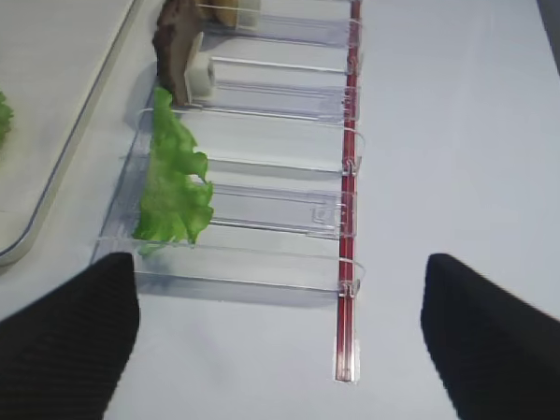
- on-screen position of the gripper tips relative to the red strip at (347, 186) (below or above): below
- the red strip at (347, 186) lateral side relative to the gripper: right
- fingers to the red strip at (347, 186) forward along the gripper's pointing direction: 24.7 cm
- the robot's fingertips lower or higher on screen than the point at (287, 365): higher
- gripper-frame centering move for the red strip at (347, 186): 5.4 cm to the right / 6.7 cm down
